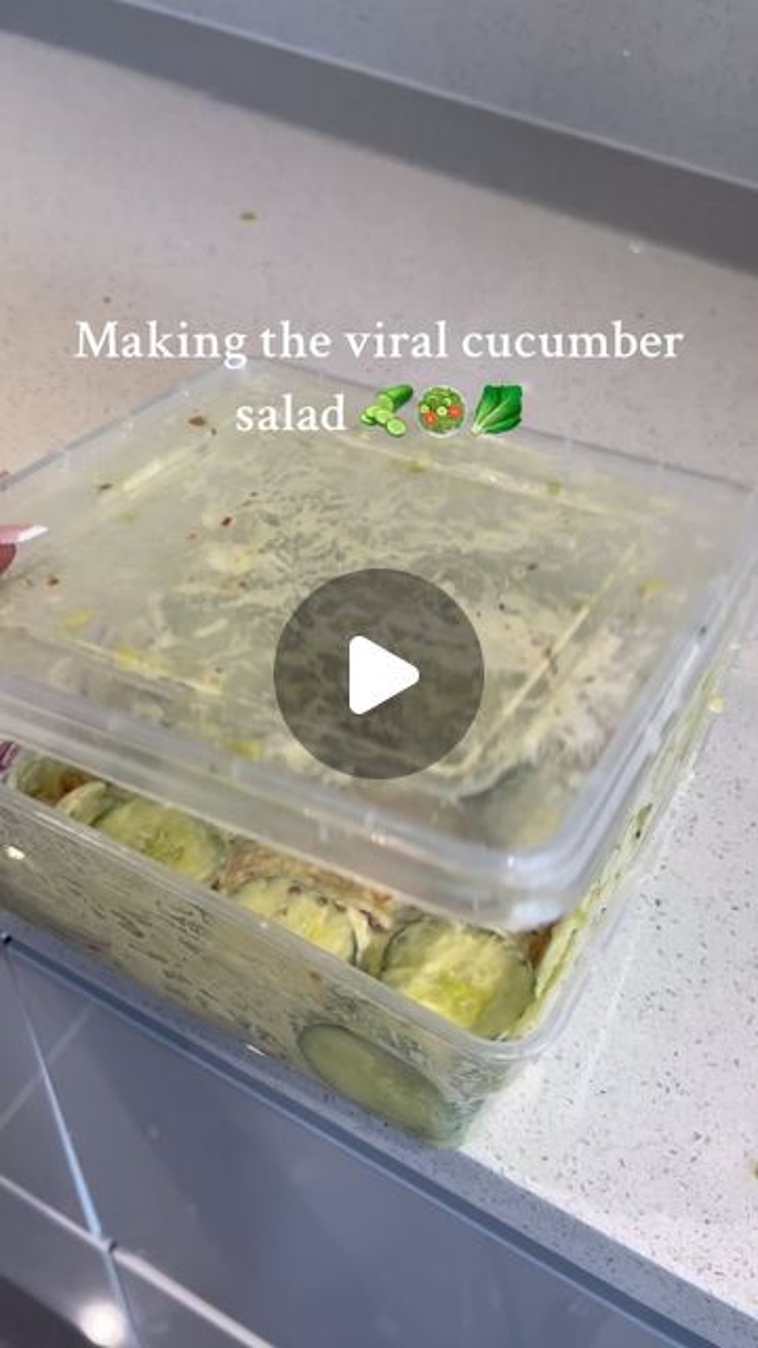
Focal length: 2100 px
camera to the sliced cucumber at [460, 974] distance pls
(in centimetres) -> 58.6 cm
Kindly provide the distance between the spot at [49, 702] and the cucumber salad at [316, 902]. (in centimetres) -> 9.6 cm
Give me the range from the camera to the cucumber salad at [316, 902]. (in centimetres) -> 59.6 cm
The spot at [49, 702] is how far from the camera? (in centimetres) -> 60.5 cm
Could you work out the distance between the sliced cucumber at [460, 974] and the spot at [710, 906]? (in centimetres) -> 13.0 cm
